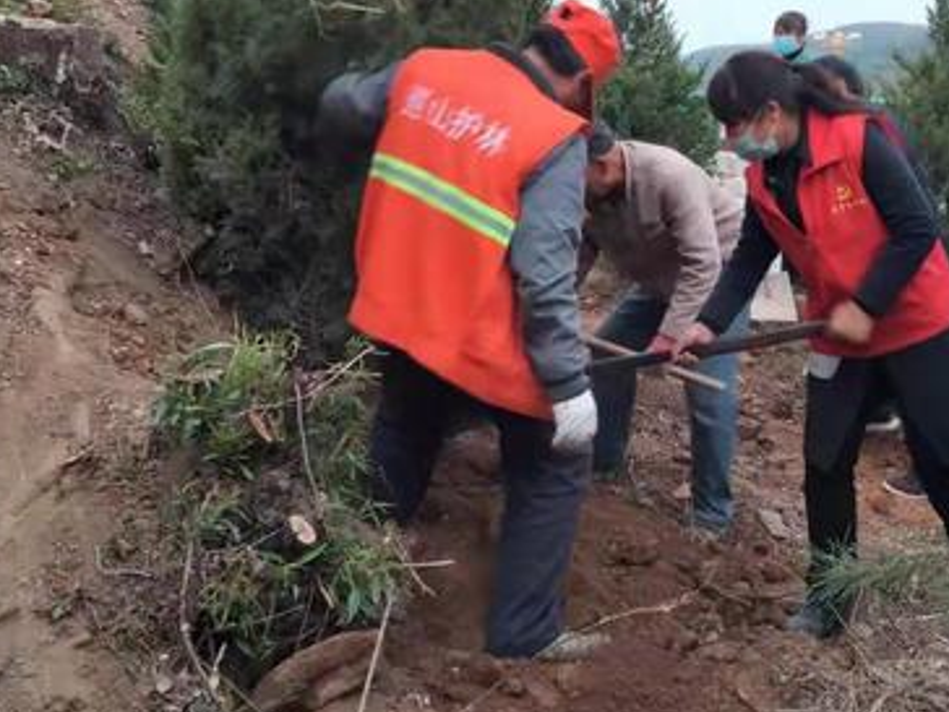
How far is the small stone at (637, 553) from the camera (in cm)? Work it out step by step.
Edges: (610, 554), (658, 553)
Actual size ≈ 14.6 cm
Size in pixels = √((658 − 610)² + (554 − 553)²) = 48 px
Focal length ≈ 1390 px
Depth = focal length × actual size / size in pixels = 1390 × 14.6 / 48 = 422.8 cm
